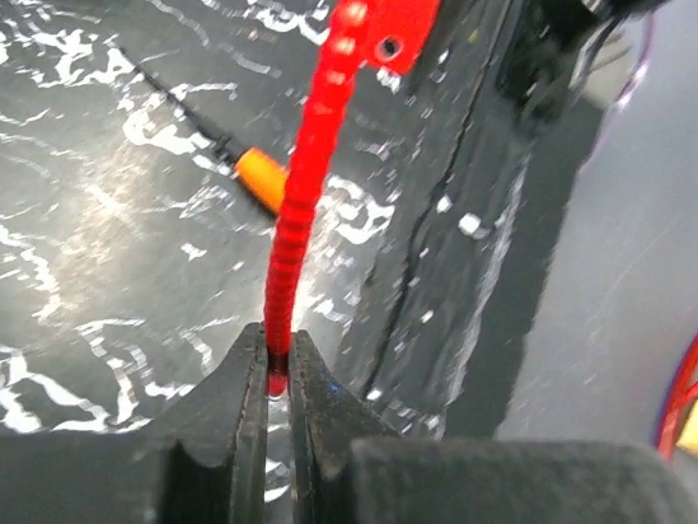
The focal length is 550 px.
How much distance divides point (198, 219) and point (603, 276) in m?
0.371

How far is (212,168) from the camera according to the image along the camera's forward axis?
1.336 ft

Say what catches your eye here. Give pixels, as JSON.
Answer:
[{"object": "red ribbed cable", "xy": [298, 204]}]

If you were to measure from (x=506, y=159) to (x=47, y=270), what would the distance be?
1.287 feet

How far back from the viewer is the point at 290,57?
1.464 feet

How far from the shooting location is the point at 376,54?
0.176m

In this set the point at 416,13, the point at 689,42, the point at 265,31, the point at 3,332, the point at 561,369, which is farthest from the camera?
the point at 689,42

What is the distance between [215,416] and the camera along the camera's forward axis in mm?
83

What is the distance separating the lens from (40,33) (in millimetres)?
373

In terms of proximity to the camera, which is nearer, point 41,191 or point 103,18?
point 41,191

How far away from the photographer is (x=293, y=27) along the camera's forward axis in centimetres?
45.1

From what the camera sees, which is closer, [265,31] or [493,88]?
[265,31]

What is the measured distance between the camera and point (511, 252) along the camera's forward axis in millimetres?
497

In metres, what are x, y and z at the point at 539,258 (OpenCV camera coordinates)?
(0.167, -0.002, 0.508)

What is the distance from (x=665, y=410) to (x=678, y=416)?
14 mm

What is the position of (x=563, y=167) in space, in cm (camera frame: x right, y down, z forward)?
(19.7, -8.7, 53.5)

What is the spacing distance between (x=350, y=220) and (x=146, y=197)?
158mm

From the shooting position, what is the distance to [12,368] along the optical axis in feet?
1.097
